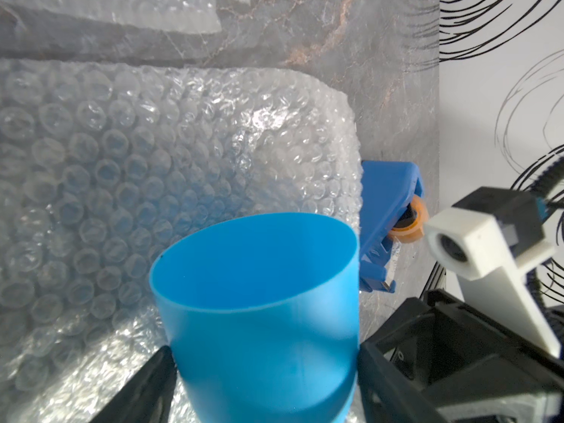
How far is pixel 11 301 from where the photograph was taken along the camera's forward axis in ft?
0.252

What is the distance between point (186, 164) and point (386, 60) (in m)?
0.274

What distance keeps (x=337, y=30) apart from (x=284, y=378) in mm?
237

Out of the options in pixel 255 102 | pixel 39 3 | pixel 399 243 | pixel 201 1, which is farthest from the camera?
pixel 399 243

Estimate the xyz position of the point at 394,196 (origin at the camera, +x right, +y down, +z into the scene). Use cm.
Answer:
(9.6, -1.2, 22.5)

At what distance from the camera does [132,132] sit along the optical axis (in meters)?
0.100

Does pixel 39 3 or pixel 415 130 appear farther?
pixel 415 130

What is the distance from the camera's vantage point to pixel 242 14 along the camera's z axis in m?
0.137

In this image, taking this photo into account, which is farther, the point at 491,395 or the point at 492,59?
the point at 492,59

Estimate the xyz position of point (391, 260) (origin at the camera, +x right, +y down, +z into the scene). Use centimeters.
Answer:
(10.3, 4.3, 24.8)

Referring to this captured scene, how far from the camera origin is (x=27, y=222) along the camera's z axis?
0.078 meters

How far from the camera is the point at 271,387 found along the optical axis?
72mm

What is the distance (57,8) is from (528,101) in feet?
2.063

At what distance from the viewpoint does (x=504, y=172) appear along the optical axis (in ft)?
1.660

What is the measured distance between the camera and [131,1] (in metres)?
0.096

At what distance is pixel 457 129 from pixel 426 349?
1.548 ft

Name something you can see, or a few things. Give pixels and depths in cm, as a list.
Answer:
- blue tape dispenser (389, 212): 22.5 cm

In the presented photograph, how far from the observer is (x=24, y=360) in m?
0.080
